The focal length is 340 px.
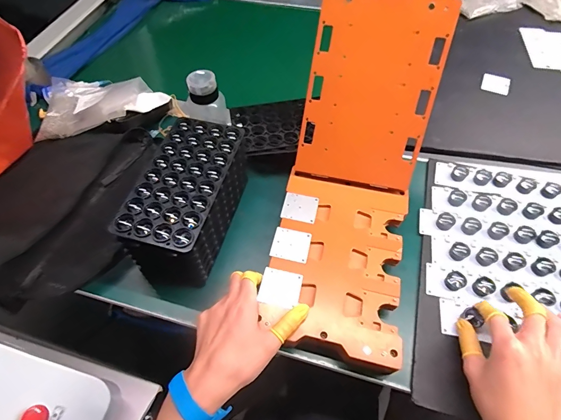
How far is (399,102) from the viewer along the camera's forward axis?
44.2cm

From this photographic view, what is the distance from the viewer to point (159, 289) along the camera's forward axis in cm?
44.2

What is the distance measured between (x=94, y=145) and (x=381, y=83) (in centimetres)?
43.7

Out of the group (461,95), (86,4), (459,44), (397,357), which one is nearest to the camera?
(397,357)

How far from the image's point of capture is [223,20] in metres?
0.912

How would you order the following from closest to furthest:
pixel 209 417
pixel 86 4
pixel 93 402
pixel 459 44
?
pixel 209 417 → pixel 93 402 → pixel 459 44 → pixel 86 4

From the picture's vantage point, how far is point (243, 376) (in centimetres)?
33.6

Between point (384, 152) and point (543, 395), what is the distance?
0.302 meters

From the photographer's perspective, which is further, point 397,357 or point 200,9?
point 200,9

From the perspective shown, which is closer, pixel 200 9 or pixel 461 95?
pixel 461 95

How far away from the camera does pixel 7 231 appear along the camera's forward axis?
0.436 m

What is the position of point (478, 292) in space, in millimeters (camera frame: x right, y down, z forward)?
(248, 105, 436)

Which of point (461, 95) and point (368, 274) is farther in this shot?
point (461, 95)

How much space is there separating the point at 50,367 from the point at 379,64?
1.937ft

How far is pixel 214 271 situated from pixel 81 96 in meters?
0.431

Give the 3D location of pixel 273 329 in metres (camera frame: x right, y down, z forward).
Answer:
(-0.009, 0.131, 0.368)

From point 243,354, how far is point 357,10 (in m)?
0.421

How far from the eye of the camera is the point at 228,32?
3.093 ft

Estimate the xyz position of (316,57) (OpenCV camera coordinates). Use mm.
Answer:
(46, -200, 443)

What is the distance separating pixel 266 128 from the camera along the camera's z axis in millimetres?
517

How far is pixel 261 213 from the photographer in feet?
1.648

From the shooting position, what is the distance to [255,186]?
20.77 inches

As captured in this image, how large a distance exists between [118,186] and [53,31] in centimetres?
54.3
